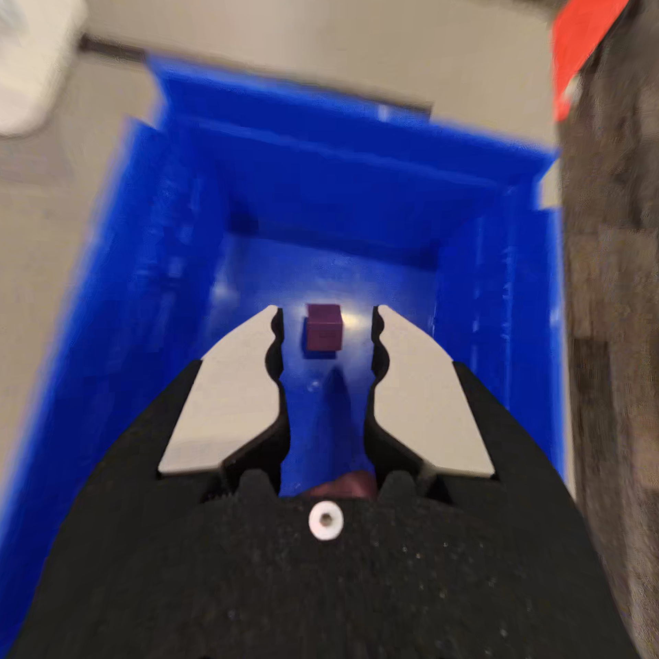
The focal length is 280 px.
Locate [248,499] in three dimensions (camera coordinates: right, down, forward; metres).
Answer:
(-0.015, 0.032, 0.053)

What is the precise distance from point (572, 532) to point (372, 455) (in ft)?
0.14

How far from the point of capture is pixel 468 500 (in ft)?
0.18

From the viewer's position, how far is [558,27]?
3.299 feet

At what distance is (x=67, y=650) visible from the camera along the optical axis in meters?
0.04

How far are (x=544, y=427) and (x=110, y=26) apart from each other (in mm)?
463

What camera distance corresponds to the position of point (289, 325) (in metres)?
0.22

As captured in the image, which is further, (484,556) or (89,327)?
(89,327)

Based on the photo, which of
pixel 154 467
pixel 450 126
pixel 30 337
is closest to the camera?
pixel 154 467

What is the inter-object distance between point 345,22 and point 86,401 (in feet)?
1.32

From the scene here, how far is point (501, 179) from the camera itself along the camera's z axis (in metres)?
0.17

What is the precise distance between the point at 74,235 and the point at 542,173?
12.93 inches

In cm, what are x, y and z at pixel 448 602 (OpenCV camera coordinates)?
(1.7, 4.0, 4.1)

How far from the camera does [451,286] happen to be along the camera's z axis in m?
0.22

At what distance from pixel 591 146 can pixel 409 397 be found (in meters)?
1.83

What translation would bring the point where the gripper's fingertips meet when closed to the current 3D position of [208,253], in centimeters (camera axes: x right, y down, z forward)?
(-8.9, -4.6, 6.0)

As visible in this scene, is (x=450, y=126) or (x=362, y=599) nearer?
(x=362, y=599)

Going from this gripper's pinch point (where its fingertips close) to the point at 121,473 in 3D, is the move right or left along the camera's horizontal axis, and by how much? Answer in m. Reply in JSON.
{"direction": "left", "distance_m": 0.044}

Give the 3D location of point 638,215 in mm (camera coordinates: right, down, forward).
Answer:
(1327, -491, 1185)

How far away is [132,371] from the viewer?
0.471 ft

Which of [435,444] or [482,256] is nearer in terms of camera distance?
[435,444]

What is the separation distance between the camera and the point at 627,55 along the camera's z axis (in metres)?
1.36

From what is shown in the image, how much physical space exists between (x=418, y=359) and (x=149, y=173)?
0.508ft

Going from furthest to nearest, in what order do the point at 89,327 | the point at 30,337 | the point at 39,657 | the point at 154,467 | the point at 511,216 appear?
1. the point at 30,337
2. the point at 511,216
3. the point at 89,327
4. the point at 154,467
5. the point at 39,657

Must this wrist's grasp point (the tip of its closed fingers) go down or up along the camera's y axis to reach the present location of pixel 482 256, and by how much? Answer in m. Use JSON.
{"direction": "up", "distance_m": 0.039}

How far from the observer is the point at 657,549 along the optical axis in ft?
3.02

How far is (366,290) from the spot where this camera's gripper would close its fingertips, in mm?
97
